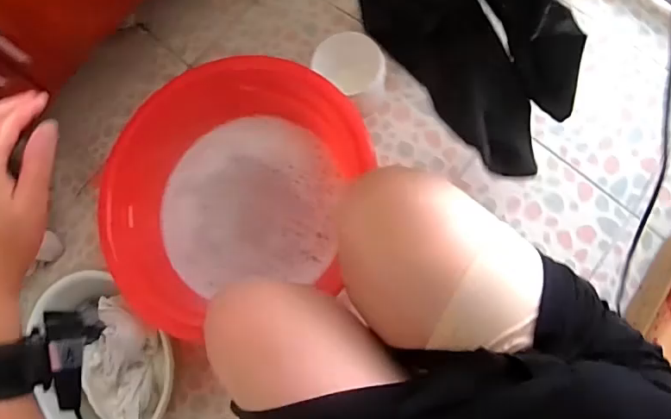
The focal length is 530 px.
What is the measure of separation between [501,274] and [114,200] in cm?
69.1

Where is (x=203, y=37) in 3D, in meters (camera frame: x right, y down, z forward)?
(-0.302, -0.392, 1.143)

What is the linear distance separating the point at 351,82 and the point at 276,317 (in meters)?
0.555

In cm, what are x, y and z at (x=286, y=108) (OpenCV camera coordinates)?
(-8.0, -16.4, 85.2)

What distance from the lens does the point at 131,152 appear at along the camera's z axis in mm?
904

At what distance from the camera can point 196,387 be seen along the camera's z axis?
0.922m

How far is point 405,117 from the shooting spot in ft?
3.267

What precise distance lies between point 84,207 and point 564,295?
3.290 feet

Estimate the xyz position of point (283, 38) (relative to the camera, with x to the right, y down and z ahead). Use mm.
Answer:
(-113, -374, 1118)

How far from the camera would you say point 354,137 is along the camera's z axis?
2.716ft

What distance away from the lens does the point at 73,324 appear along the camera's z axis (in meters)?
0.322

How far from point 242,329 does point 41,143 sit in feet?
0.934

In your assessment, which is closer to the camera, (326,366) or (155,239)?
(326,366)

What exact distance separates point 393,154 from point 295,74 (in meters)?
0.266

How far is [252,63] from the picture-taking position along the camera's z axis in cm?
83.5

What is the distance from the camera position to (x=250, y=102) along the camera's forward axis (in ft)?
2.786

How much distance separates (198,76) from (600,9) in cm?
82.1

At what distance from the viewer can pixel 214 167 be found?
995mm

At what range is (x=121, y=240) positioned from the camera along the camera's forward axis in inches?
34.72
